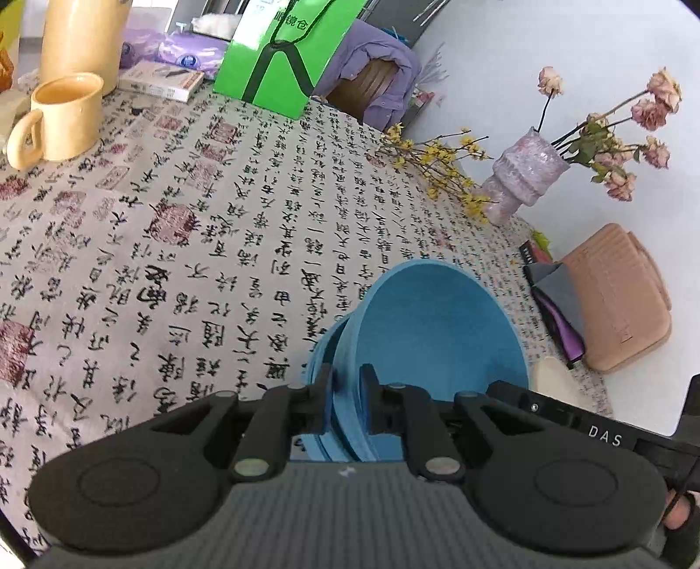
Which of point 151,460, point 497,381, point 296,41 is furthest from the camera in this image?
point 296,41

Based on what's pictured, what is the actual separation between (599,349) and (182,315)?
74.6 centimetres

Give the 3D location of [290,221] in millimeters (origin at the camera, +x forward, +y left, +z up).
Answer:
(364, 67, 80)

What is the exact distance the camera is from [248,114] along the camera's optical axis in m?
0.453

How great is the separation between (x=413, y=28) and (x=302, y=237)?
2.978 metres

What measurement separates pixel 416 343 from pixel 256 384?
0.126 meters

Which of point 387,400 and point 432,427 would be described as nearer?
point 432,427

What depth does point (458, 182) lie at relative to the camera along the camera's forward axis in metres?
0.612

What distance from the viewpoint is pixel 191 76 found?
0.411 meters

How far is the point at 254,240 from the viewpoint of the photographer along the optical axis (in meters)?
0.320

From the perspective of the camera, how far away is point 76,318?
7.34 inches

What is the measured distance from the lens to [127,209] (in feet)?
0.846

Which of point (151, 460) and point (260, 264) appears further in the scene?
point (260, 264)

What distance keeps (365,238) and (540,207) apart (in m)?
0.855

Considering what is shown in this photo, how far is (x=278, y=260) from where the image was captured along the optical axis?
0.324m

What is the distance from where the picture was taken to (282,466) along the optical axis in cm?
6.0

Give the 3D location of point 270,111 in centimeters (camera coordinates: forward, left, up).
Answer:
(50.1, 13.9, 31.6)

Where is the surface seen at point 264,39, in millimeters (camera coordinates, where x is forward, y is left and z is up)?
(397, 136, 404)

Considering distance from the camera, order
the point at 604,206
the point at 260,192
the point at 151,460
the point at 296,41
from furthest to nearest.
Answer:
the point at 604,206, the point at 296,41, the point at 260,192, the point at 151,460

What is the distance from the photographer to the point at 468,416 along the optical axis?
0.080 metres

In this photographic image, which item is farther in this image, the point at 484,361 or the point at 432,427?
the point at 484,361

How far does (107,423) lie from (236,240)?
20.9 centimetres

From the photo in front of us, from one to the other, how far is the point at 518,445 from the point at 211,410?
0.078 metres
